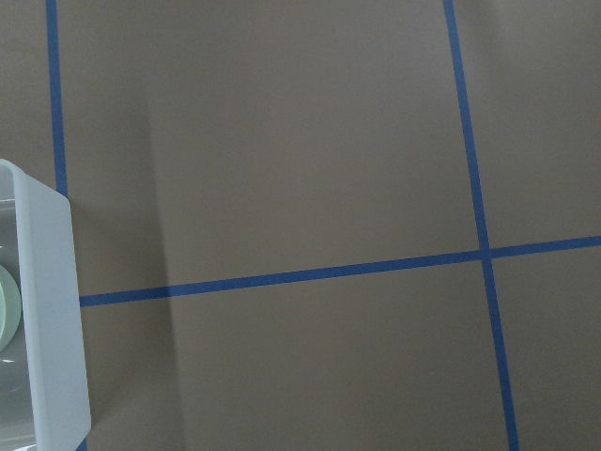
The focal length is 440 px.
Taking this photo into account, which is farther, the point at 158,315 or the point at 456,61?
the point at 456,61

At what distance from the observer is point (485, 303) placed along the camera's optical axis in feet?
1.399

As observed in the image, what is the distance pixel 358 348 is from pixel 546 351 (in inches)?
7.34

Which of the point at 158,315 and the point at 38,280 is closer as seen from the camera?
the point at 38,280

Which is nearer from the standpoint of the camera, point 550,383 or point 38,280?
point 38,280

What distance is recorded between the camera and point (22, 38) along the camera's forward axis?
413mm

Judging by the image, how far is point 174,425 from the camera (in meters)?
0.395

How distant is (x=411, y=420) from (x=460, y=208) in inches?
8.24

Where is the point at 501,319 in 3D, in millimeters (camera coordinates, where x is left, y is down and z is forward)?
(-196, 90, 426)

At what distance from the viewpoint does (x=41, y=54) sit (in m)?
0.414

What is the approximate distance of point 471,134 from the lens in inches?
17.31

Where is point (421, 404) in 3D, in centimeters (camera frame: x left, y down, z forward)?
(-11.4, 16.7, 41.4)

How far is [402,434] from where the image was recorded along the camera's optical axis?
41.0cm

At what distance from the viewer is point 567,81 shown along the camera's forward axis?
45.2 cm

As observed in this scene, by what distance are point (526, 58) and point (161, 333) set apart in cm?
45.4

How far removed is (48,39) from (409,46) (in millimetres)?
353

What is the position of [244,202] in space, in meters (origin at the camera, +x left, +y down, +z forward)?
(0.054, -0.024, 0.417)

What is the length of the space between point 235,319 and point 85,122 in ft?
0.764

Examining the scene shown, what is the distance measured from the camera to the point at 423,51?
44.3 centimetres

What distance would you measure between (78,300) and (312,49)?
32.6 cm

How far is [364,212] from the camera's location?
16.73 inches

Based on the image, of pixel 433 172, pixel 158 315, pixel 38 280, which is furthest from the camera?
pixel 433 172

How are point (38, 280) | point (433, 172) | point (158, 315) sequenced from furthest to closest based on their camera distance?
1. point (433, 172)
2. point (158, 315)
3. point (38, 280)
